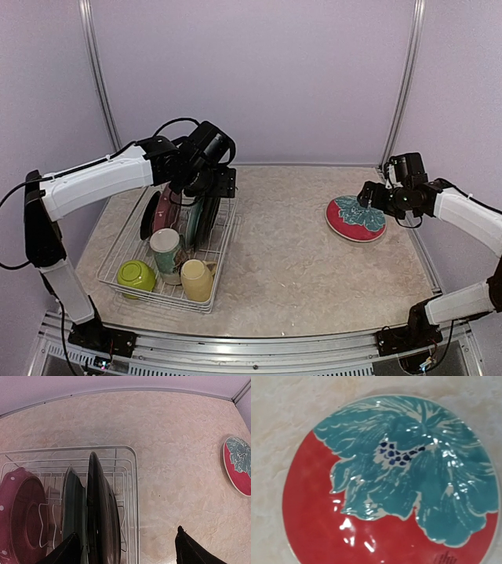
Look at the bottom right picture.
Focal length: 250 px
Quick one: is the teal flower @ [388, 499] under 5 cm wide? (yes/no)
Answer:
No
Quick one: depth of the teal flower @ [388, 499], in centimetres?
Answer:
It's about 24.1 cm away.
